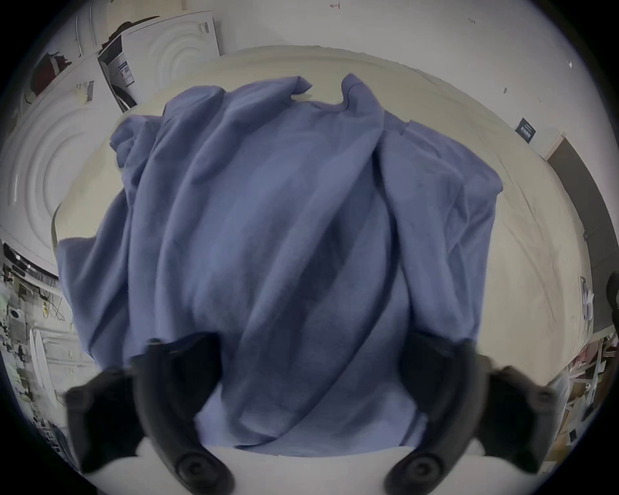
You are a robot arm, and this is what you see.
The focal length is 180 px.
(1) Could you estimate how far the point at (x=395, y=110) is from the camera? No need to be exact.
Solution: 202mm
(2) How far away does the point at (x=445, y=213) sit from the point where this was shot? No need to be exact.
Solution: 109mm
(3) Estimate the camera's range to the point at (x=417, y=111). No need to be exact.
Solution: 210mm
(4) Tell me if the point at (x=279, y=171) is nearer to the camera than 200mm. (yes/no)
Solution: Yes
